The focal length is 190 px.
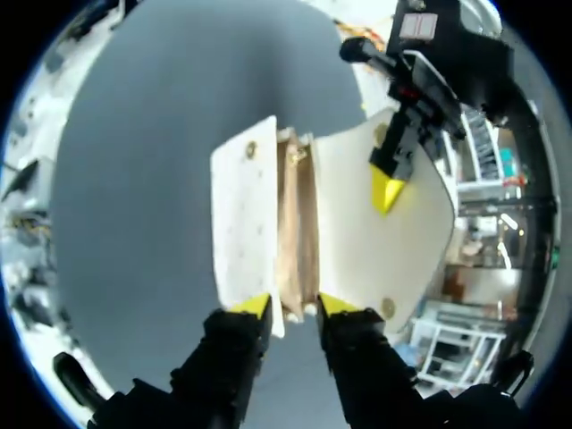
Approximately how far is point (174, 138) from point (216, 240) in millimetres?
155

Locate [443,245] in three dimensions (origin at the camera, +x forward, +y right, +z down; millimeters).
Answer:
(100, 100, 15)

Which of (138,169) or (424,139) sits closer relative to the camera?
(424,139)

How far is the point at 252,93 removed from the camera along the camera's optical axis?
0.268 meters

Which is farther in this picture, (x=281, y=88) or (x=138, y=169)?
(x=281, y=88)

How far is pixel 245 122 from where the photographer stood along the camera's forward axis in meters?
0.263

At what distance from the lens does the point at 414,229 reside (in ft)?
0.396

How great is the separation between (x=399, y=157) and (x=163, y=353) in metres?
0.359

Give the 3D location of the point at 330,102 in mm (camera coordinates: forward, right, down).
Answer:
(373, 81, -279)

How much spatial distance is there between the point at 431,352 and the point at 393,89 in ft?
12.338

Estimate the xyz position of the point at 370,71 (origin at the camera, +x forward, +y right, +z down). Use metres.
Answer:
(2.001, 1.114, -2.239)

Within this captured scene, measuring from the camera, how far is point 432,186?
0.106 meters

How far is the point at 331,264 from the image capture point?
0.190 m

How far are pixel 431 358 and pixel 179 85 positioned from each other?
13.191 feet

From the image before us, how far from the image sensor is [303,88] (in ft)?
1.086

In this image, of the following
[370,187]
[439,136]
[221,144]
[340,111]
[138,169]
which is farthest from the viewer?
[340,111]

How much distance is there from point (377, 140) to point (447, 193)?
2.85 inches

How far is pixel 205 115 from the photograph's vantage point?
0.227 m

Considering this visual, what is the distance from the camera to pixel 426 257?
0.111 meters

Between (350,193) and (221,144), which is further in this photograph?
(221,144)

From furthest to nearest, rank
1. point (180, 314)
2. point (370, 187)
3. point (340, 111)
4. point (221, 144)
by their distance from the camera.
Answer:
1. point (340, 111)
2. point (221, 144)
3. point (180, 314)
4. point (370, 187)

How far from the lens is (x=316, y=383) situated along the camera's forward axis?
1.109 feet

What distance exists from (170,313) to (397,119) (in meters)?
0.321
